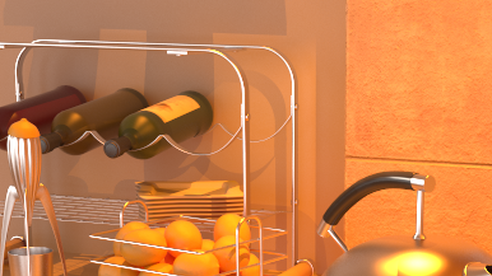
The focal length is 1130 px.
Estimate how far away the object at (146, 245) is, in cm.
149.1
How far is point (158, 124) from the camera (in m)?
1.725
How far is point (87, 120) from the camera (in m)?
1.754
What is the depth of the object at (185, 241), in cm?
153.0
